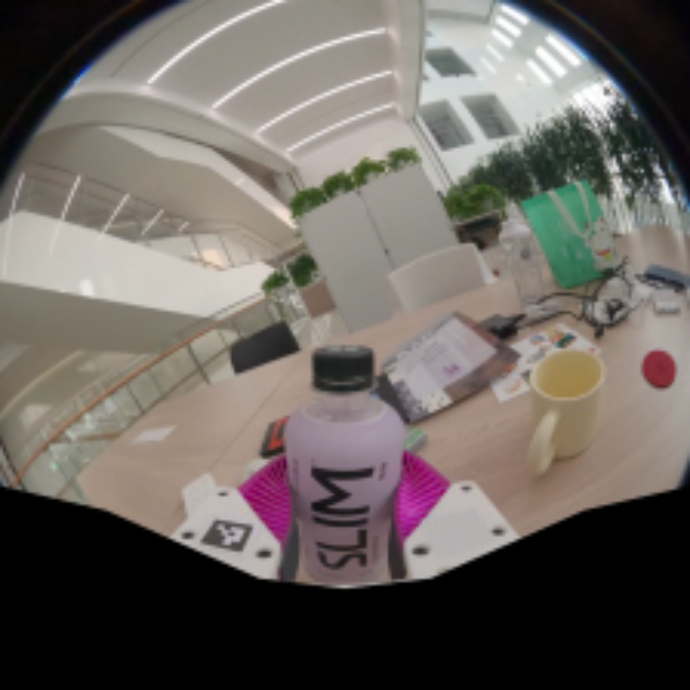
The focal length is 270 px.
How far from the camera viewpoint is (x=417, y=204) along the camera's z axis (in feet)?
8.46

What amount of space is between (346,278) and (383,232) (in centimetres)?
67.8

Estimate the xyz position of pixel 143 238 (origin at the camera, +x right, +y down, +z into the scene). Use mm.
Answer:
(-3549, -1828, 3380)

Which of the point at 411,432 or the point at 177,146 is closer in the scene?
the point at 411,432

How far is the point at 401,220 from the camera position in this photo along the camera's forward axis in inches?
105.39

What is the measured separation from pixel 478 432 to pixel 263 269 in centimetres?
598.0

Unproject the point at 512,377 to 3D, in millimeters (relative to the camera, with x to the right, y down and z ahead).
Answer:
(263, 53, 365)

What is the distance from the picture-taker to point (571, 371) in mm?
225

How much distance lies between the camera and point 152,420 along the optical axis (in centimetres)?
127.4

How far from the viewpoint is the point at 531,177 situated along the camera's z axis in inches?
102.03

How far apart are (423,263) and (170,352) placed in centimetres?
374.0

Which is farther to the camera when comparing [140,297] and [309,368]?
[140,297]

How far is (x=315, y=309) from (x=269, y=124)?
565.3cm

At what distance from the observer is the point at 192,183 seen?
3964 mm

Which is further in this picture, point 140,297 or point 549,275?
point 140,297

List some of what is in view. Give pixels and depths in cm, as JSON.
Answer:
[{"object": "table", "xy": [463, 463], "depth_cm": 27.1}]

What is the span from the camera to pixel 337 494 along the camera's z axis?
96 millimetres

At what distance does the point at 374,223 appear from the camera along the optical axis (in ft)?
9.03
